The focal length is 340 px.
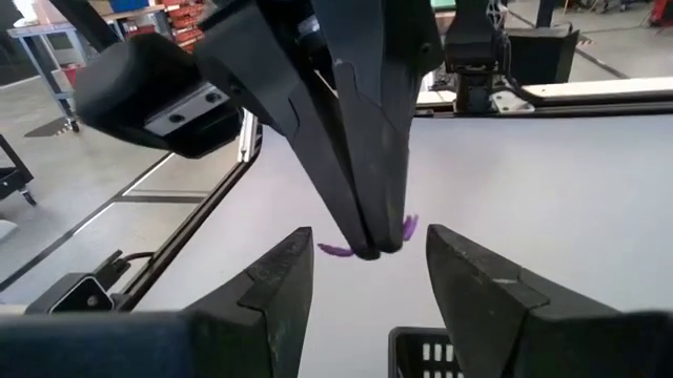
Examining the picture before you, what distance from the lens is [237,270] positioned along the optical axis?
0.35 m

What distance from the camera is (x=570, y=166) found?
41.6 cm

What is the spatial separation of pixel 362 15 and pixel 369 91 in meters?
0.02

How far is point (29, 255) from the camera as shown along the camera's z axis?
177.8 cm

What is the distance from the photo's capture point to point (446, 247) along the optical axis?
8.8cm

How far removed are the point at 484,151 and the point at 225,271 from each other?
368 millimetres

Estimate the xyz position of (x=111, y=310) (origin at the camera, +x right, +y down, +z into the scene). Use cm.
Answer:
(-20.0, 11.1, 30.4)

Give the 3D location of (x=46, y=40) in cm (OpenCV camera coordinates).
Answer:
(-267.3, -136.2, 314.3)

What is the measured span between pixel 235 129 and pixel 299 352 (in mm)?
109

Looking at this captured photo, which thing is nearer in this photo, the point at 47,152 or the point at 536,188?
the point at 536,188

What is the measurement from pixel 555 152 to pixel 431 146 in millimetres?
160

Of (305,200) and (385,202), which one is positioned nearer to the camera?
(385,202)

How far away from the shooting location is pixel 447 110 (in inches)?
23.56

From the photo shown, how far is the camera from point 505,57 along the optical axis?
50.2cm

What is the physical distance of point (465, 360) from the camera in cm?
8.1

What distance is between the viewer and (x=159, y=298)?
1.074ft

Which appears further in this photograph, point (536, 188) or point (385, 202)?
point (536, 188)

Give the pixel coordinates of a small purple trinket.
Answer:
(337, 250)
